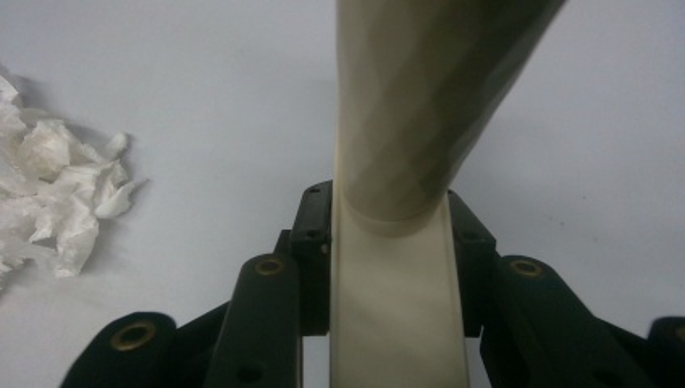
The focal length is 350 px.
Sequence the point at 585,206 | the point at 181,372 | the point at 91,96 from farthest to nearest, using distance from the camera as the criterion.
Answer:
the point at 91,96, the point at 585,206, the point at 181,372

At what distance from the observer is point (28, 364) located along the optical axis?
15.6cm

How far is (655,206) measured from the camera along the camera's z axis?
164mm

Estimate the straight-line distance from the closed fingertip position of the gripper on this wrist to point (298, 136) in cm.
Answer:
9.8

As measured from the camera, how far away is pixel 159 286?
167 mm

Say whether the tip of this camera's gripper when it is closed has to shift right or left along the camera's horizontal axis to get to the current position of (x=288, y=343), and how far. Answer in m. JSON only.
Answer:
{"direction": "left", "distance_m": 0.017}

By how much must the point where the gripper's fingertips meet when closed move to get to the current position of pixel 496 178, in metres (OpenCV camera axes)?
(0.069, -0.014, 0.064)

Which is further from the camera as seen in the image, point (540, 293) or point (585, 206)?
point (585, 206)

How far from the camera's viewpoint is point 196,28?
24.1cm

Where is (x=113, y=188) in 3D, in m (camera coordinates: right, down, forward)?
(-0.118, -0.003, 0.181)

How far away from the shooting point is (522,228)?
0.540 feet

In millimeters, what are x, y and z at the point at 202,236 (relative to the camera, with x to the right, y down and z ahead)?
(-70, 22, 176)

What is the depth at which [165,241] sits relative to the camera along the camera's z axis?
17.6cm

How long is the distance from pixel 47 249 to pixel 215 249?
0.077 metres

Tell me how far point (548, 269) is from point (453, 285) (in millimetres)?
19

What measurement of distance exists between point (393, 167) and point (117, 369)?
2.12 inches

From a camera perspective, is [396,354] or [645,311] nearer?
[396,354]

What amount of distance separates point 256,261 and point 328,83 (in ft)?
0.518

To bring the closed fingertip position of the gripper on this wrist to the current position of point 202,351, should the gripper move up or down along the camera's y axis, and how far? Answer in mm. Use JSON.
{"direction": "down", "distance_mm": 23}

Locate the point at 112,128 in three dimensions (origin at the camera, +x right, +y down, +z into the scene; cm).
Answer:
(-13.8, -3.9, 21.0)

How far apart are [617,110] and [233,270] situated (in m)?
0.217

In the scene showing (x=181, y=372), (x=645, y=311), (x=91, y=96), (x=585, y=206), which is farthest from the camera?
(x=91, y=96)

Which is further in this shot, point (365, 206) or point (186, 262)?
point (186, 262)

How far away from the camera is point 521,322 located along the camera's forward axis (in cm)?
5.9

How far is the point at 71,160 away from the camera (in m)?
0.175

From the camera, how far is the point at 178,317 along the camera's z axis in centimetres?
16.0

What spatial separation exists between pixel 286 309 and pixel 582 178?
0.565 feet
